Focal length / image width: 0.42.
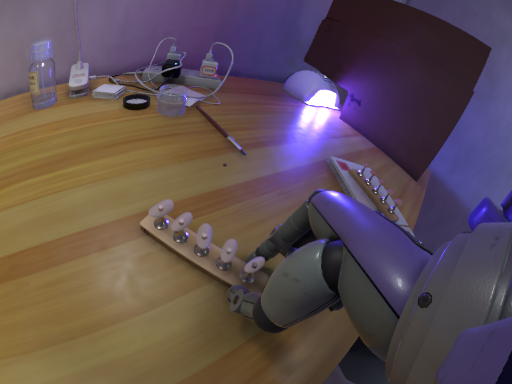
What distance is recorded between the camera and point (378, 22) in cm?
46.8

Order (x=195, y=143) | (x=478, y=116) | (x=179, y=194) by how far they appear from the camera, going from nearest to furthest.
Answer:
(x=179, y=194) → (x=195, y=143) → (x=478, y=116)

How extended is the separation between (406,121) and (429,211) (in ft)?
3.91

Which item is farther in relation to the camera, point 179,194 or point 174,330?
point 179,194

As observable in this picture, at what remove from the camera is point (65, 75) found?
340mm

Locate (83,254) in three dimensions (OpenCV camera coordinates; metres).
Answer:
(-0.144, 0.052, 0.134)

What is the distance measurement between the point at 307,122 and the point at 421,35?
47.7 cm

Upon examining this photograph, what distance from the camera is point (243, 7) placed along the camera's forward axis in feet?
1.69

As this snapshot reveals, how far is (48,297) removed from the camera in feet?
0.31

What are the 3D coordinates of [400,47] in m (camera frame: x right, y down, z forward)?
(0.441, -0.441, 0.450)

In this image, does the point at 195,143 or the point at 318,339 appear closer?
the point at 318,339

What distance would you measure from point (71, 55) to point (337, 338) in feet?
2.39

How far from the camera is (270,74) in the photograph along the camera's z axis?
802mm

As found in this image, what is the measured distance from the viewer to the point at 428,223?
127.7cm

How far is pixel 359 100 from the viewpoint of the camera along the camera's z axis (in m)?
0.62

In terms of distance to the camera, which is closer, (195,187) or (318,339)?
(318,339)

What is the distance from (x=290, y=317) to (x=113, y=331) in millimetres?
124

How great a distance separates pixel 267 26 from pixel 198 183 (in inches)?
27.75

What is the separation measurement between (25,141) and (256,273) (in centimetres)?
37.3

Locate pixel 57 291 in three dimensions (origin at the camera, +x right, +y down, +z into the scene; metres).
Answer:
(-0.152, 0.076, 0.103)

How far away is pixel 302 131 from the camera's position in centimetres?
46.6

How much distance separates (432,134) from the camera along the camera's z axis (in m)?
0.46

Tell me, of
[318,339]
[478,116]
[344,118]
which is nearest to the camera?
[318,339]
